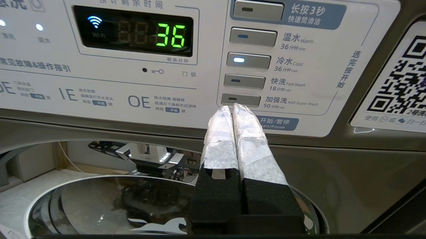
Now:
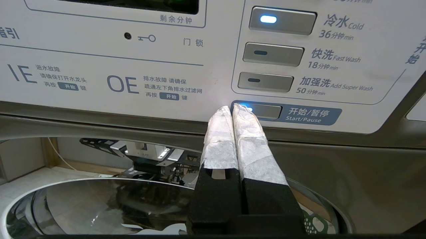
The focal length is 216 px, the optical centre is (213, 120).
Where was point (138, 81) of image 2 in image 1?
[150, 99]
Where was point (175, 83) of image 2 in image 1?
[177, 101]
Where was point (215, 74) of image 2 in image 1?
[207, 92]
